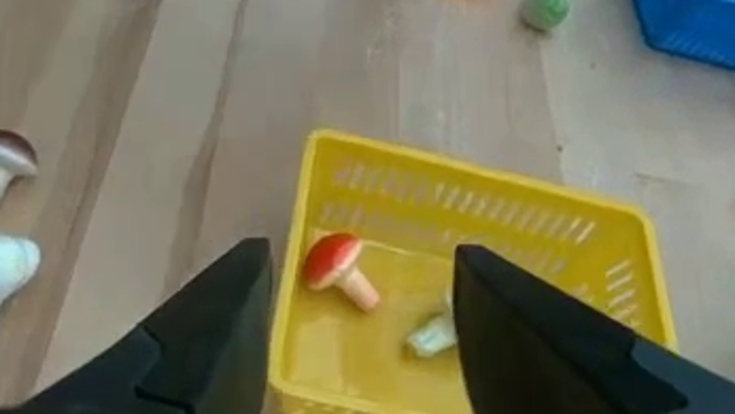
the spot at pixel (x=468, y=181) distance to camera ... 29.8 cm.
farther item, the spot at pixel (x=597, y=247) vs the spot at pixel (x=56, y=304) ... The spot at pixel (x=597, y=247).
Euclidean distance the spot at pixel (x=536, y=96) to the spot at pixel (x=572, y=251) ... 12.8 cm.
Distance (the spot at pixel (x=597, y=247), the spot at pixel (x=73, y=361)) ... 22.6 cm.
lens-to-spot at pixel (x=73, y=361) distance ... 26.1 cm.
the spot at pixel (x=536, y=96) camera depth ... 42.0 cm.
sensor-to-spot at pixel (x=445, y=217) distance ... 31.4 cm.
